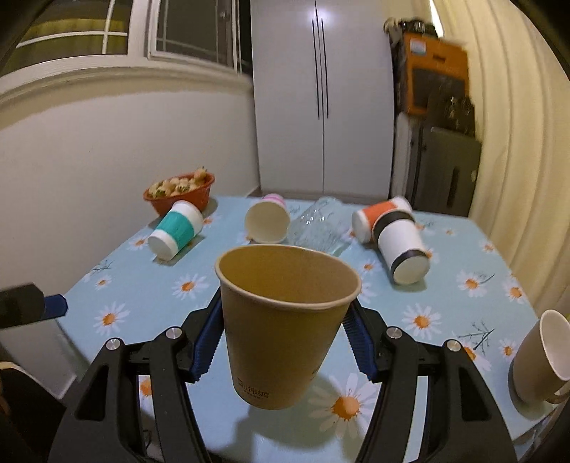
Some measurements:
The estimated depth of the surface at (155, 95) from the camera is 0.632 meters.
Seen from the camera, the brown cup near (281, 320) lies at a depth of 0.072 meters.
Seen from the camera, the surface at (275, 326) lies at a depth of 0.073 meters.
